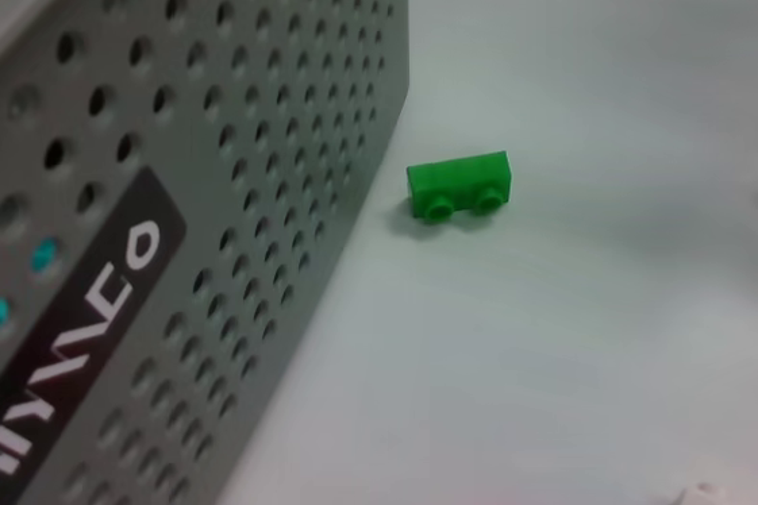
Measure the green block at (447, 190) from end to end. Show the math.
Real span: about 3.1 cm
Edges: (411, 196), (510, 180)
Span in the image = sqrt((510 - 411)^2 + (196 - 180)^2) = 100 px
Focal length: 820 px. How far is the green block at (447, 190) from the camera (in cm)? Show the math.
Depth = focal length * real span / span in the image = 820 * 3.1 / 100 = 25.4 cm
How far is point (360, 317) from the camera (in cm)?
24.4
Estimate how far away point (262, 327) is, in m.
0.193
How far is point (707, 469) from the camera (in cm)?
21.7
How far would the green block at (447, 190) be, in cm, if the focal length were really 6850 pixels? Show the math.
Depth = focal length * real span / span in the image = 6850 * 3.1 / 100 = 212.3 cm
